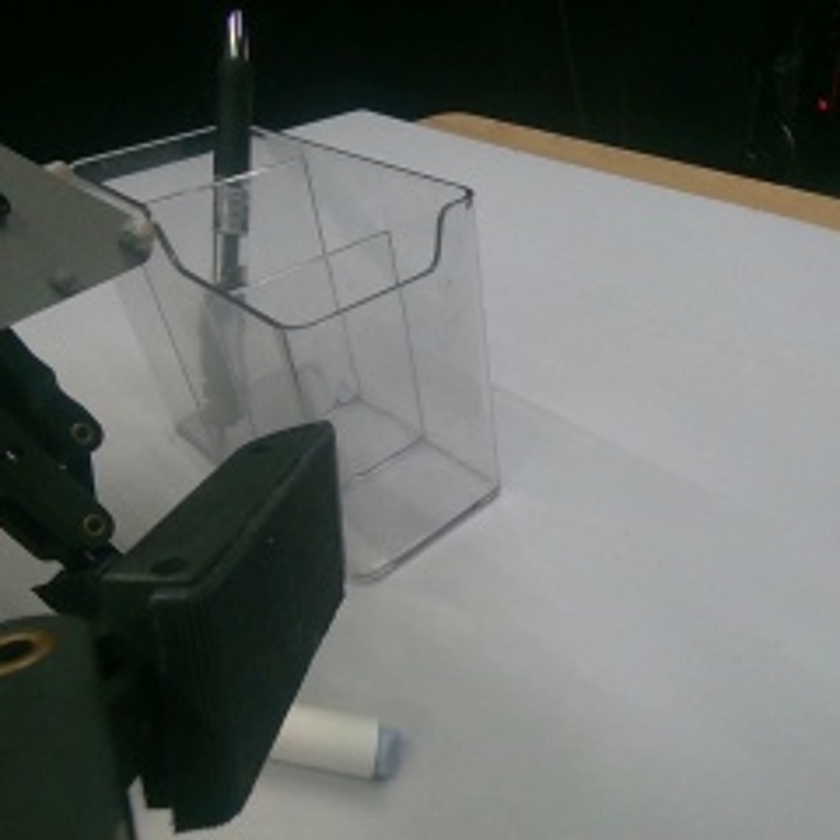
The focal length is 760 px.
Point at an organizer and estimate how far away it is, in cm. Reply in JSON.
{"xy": [334, 337], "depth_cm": 17.8}
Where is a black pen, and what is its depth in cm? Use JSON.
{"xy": [236, 78], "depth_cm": 25.5}
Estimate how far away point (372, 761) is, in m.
0.168
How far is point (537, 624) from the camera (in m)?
0.209
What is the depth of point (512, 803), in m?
0.169
